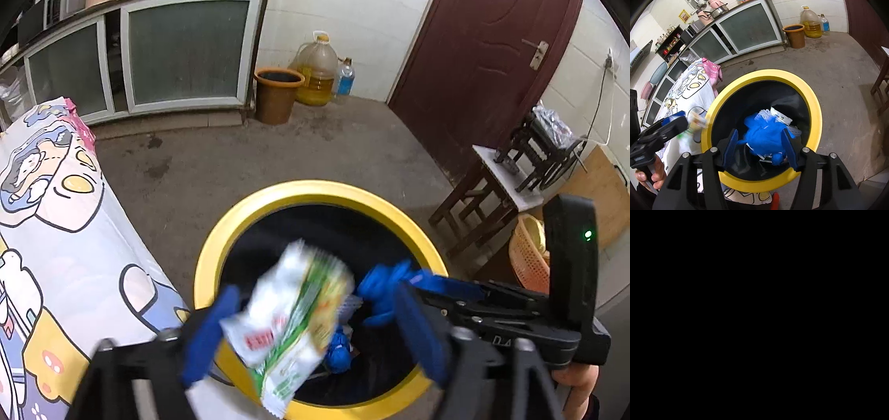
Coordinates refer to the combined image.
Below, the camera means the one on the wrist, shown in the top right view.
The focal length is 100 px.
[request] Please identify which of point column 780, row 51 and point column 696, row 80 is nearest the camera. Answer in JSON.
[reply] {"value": "point column 696, row 80"}
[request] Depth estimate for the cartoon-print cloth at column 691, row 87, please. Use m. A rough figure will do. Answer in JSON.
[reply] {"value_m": 0.35}
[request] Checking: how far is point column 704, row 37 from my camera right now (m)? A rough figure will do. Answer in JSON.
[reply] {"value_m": 0.99}
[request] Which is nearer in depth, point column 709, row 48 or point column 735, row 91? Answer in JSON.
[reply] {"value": "point column 735, row 91"}
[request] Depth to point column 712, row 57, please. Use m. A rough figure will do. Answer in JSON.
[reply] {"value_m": 1.35}
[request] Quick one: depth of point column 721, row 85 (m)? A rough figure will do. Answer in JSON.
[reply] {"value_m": 1.26}
